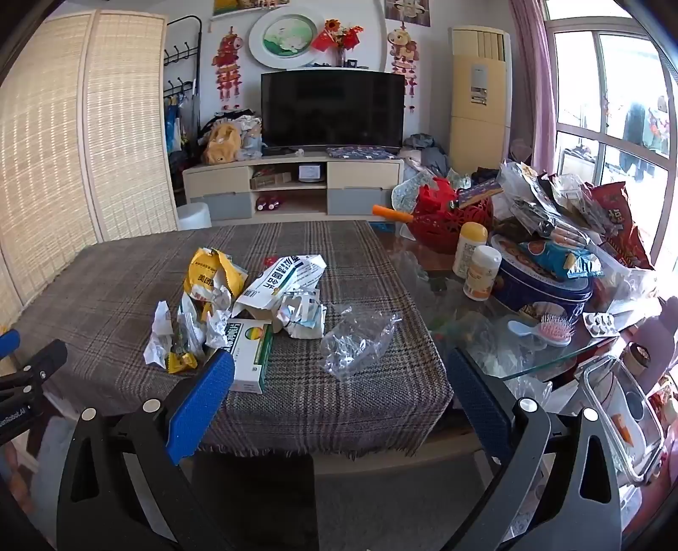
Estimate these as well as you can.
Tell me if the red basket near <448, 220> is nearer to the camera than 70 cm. yes
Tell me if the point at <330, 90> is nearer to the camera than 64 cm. no
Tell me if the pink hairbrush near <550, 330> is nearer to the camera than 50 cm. yes
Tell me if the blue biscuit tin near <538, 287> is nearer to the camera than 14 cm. no
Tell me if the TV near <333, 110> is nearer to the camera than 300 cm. yes
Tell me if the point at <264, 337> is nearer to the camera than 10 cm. no
